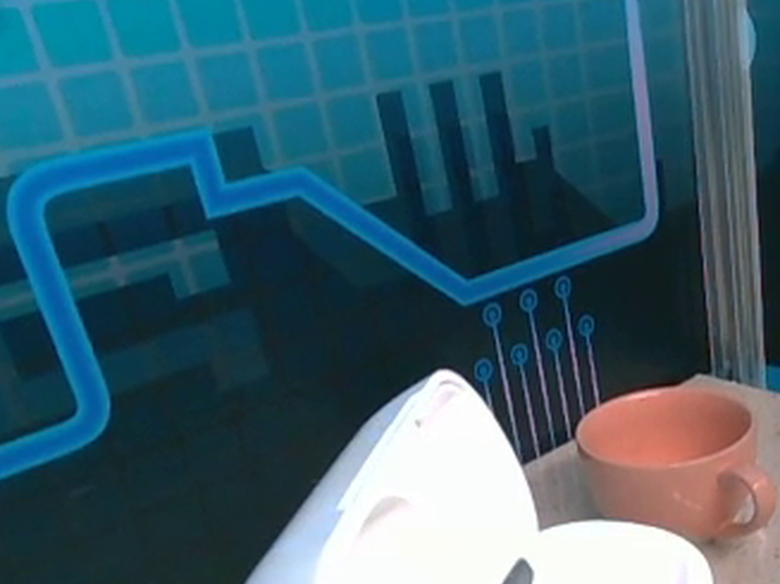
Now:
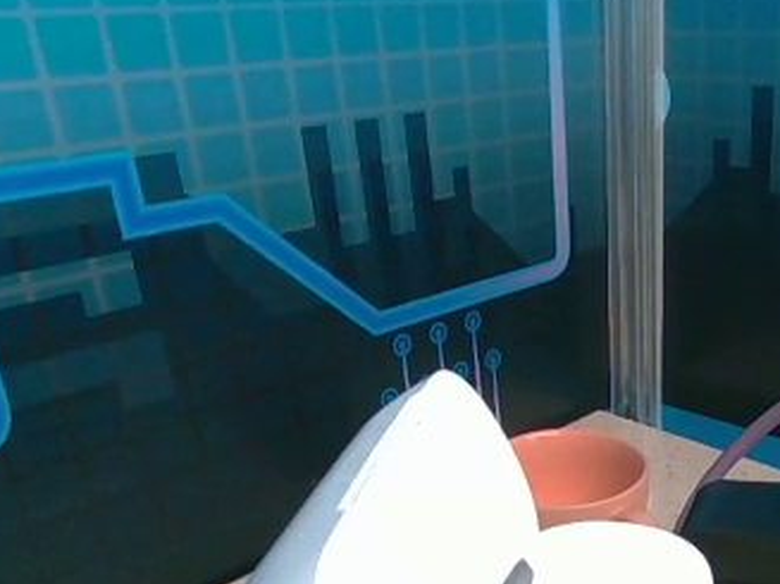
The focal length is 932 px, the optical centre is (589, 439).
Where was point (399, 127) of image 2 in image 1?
[475, 88]
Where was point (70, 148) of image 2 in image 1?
[149, 129]
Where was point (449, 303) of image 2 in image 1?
[538, 269]
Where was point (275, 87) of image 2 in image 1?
[347, 53]
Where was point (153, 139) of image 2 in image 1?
[230, 115]
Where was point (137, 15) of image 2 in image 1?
out of view
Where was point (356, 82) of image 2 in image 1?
[429, 43]
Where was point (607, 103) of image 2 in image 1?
[688, 51]
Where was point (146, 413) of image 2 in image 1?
[241, 394]
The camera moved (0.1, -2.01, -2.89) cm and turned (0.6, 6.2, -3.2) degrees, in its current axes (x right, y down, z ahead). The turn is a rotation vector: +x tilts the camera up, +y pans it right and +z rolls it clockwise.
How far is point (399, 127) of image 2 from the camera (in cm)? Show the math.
Match in image 1: (475, 88)
Lens distortion: small
With the camera's turn undone = (475, 88) rotated by (-0.6, -6.2, 3.2) degrees = (392, 84)
Disparity in y = 84 − 127 = -43 px
Pixels from centre = 84 − 439 = -355 px
Depth = (focal length × move down − pixels from centre × move ahead) / disparity = (932 × (-2.01) − (-355) × (-2.89)) / (-43) = (-1873.32 − 1025.95) / (-43) = -2899.27 / (-43) = 67.4 cm
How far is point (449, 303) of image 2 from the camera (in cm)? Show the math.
Match in image 1: (538, 269)
Lens distortion: small
With the camera's turn undone = (538, 269) rotated by (-0.6, -6.2, 3.2) degrees = (446, 272)
Disparity in y = 272 − 303 = -31 px
Pixels from centre = 272 − 439 = -167 px
Depth = (focal length × move down − pixels from centre × move ahead) / disparity = (932 × (-2.01) − (-167) × (-2.89)) / (-31) = (-1873.32 − 482.63) / (-31) = -2355.95 / (-31) = 76.0 cm
